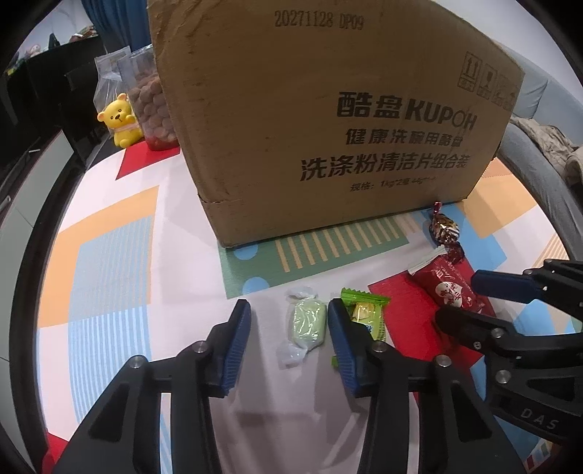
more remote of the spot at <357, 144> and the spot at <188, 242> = spot at <188, 242>
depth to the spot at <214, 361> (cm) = 7.2
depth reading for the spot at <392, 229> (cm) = 15.9
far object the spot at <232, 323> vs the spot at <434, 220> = spot at <434, 220>
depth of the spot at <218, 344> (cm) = 8.1
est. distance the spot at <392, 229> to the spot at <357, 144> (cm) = 8.4
